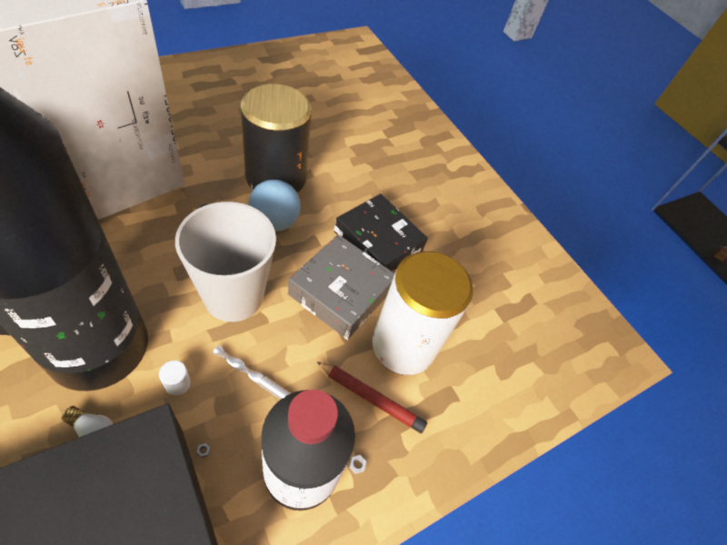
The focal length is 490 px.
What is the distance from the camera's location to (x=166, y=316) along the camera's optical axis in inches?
18.85

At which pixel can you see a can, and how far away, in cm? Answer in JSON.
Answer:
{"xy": [275, 134], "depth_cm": 50.4}

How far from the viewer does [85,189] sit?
49.3 centimetres

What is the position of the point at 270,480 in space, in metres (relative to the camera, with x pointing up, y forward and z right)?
(-0.150, 0.354, -0.067)

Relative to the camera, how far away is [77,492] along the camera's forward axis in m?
0.321

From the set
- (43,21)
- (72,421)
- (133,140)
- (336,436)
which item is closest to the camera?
(336,436)

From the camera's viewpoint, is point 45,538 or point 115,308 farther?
point 115,308

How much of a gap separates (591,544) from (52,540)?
1.138m

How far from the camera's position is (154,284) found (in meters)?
0.497

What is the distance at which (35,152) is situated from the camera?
0.257 meters

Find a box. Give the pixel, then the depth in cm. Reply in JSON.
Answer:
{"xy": [381, 232], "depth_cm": 54.5}

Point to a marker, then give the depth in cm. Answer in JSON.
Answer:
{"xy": [374, 397], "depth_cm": 45.1}

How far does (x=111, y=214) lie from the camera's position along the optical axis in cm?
53.7

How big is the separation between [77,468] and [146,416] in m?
0.051

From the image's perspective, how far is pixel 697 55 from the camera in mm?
1953

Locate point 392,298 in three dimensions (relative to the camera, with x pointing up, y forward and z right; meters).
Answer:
(-0.022, 0.410, 0.024)

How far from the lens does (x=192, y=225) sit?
0.437 m

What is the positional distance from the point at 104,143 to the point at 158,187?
0.088 m

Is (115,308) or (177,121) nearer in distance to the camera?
(115,308)

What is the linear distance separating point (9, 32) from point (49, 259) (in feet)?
0.633
